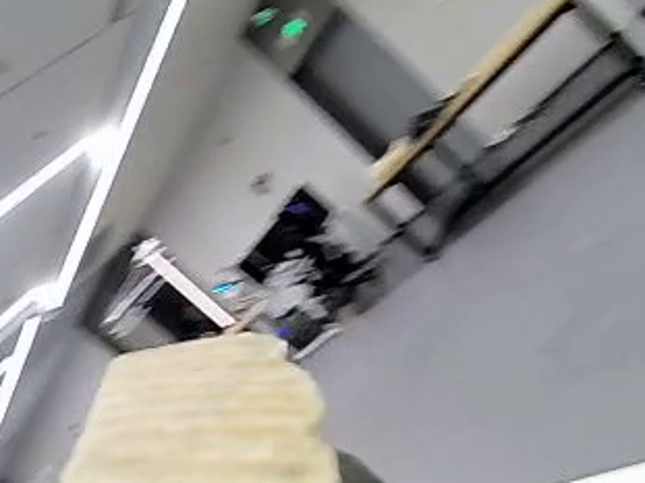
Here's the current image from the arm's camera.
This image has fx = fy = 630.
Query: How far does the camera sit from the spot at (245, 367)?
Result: It's 8.0 centimetres away.
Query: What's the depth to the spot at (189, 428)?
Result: I'd say 6.3 centimetres.
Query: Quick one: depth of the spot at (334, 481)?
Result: Estimated at 5.7 centimetres.
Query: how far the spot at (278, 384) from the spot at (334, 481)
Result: ~1.8 centimetres
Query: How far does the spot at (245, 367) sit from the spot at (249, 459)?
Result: My estimate is 2.2 centimetres.
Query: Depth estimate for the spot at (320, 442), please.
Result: Around 6.2 centimetres.
